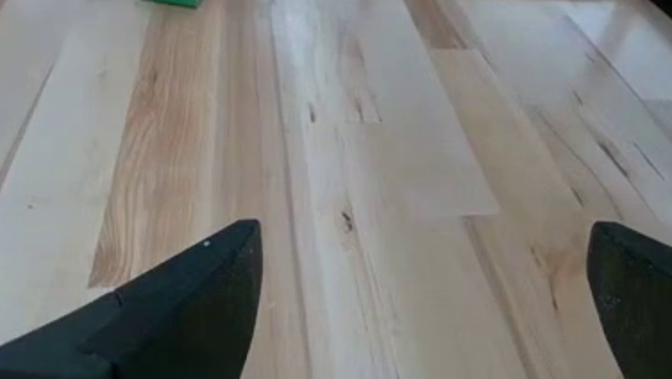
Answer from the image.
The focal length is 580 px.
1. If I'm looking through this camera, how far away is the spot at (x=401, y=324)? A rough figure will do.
The depth is 0.23 meters.
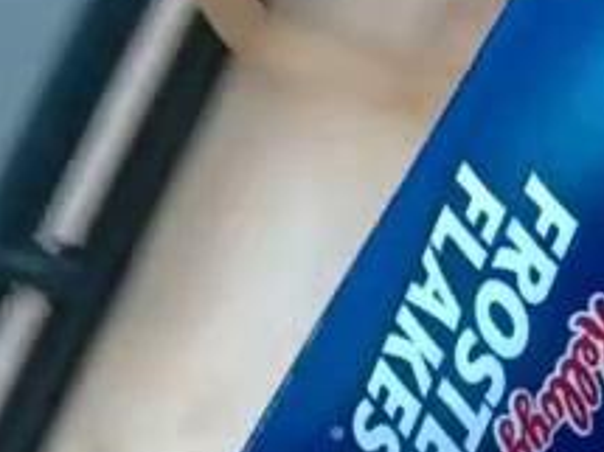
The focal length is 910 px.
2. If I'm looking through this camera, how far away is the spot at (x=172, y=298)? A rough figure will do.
The depth is 0.34 meters.
